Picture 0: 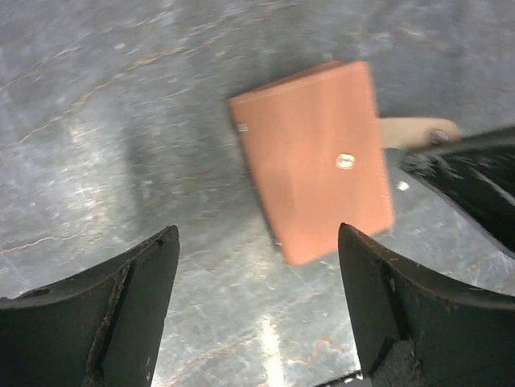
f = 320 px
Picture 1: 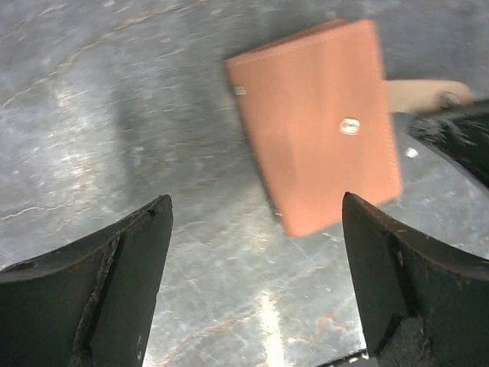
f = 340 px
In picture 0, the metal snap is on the right.
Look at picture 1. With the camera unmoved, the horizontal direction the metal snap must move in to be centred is left.
